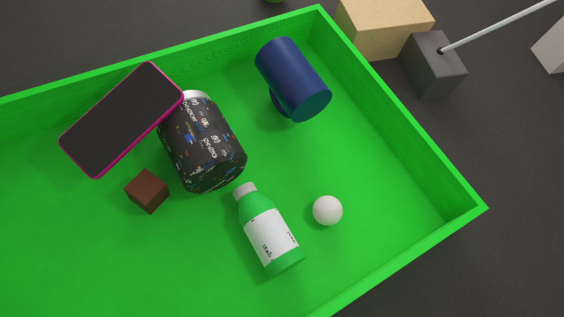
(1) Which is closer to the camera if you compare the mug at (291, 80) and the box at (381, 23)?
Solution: The mug.
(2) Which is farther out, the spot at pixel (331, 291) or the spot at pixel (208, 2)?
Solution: The spot at pixel (208, 2).
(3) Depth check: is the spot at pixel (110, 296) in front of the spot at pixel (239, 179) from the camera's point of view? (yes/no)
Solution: Yes.
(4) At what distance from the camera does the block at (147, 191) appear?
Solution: 44.2 centimeters.
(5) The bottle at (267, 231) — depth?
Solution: 42.9 centimeters.
